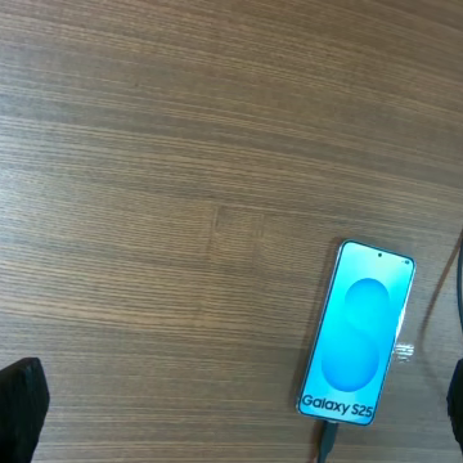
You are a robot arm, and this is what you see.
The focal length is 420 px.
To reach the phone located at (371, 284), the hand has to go right.
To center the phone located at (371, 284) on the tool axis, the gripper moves 9.7 cm to the right and 11.6 cm down.
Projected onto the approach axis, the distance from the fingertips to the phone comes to 21.7 cm.
